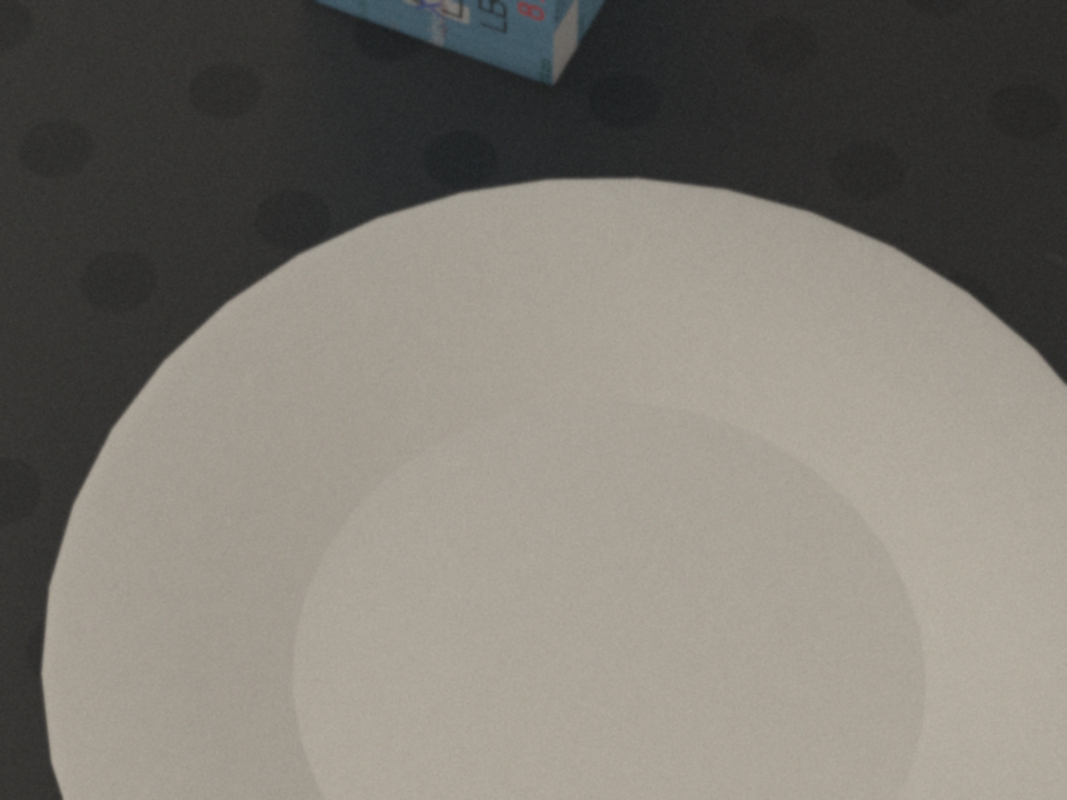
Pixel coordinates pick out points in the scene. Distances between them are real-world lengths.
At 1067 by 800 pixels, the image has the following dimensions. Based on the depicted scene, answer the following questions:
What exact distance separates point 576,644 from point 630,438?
5.1 cm

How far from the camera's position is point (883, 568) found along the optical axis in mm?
572

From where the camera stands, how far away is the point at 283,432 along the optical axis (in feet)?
1.91

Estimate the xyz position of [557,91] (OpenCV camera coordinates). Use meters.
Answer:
(0.006, -0.071, 0.648)

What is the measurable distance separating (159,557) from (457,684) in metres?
0.07

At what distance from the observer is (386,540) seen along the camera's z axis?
57.5 cm

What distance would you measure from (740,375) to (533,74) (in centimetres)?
9.8

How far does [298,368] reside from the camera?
1.924ft

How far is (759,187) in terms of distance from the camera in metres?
0.63

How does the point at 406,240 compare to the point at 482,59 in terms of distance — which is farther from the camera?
the point at 482,59

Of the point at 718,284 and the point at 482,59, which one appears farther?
the point at 482,59

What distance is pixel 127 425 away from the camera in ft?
1.87

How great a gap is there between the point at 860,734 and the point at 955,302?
98 mm

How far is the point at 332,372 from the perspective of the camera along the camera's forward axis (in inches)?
23.15

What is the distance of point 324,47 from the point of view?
0.66 meters

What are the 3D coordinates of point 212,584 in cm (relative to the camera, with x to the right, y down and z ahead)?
(-6.4, 3.7, 56.2)

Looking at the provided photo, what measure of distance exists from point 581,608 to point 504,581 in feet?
0.06

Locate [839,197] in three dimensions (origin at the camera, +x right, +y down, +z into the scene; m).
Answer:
(0.069, -0.045, 0.631)

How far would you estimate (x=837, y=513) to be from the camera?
22.81 inches

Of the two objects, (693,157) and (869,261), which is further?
(693,157)

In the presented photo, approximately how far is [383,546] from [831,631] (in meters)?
0.09
